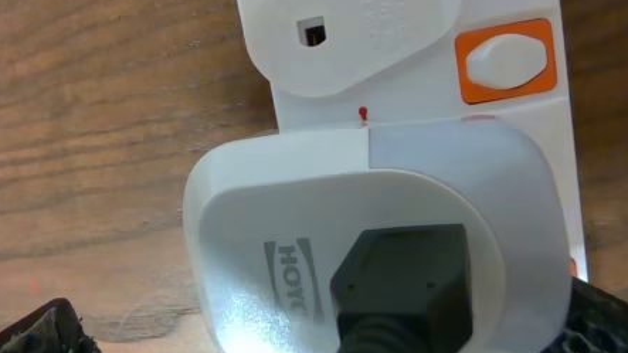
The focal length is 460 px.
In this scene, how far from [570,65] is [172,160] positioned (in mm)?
118

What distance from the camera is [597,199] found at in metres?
0.13

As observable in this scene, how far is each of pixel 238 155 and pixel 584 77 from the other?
9.3cm

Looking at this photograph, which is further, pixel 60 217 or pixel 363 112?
pixel 60 217

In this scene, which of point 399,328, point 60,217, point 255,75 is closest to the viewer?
point 399,328

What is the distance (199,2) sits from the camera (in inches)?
5.29

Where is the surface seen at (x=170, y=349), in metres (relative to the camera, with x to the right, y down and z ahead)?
(-0.052, 0.062, 0.165)

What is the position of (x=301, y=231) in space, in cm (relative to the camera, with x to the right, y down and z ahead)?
(-0.2, 1.0, 8.2)

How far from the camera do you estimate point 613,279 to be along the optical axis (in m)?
0.13

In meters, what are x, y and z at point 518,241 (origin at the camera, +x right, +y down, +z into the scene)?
(0.032, 0.010, 0.074)

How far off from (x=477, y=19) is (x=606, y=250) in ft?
0.25

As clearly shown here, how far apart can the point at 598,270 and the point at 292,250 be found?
0.10m

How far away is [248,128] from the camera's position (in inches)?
5.52

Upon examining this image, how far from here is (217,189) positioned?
3.34 inches

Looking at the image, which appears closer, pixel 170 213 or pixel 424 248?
pixel 424 248

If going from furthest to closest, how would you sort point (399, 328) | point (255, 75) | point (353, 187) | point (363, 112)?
point (255, 75)
point (363, 112)
point (353, 187)
point (399, 328)

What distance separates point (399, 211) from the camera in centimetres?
7.5

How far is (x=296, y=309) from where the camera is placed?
0.09 meters

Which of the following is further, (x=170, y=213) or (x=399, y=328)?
(x=170, y=213)

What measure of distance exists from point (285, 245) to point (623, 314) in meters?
0.05

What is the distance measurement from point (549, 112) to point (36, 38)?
156 mm

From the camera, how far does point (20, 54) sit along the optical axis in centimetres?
15.1

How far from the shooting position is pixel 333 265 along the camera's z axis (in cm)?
8.2
